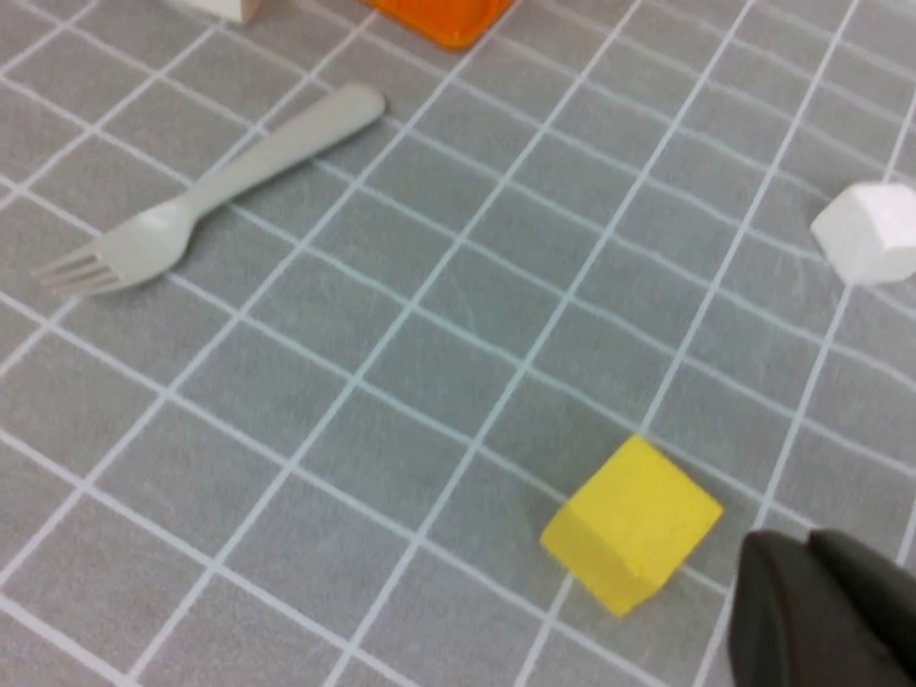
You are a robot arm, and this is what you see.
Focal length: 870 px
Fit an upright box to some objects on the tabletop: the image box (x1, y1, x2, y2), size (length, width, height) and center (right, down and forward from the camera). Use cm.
- yellow cube: [541, 435, 723, 615]; [3.4, 3.3, 3.4]; [4.9, 5.6, 25.7] cm

